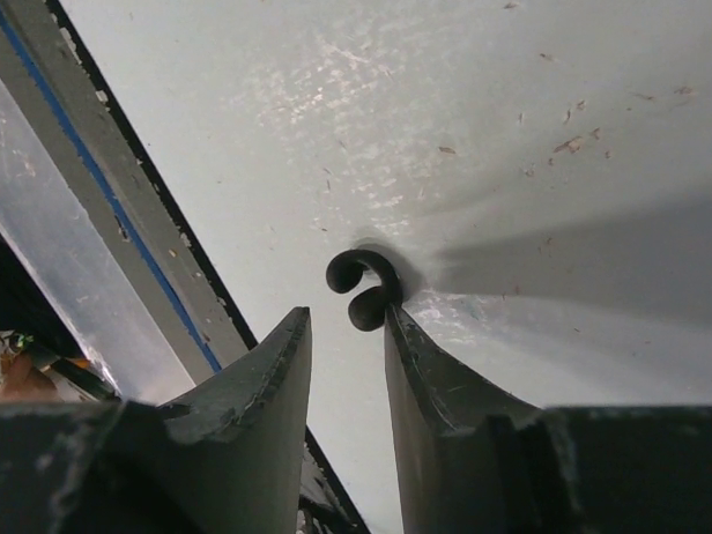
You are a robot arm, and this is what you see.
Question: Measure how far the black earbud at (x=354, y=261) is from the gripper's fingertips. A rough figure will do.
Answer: 2 cm

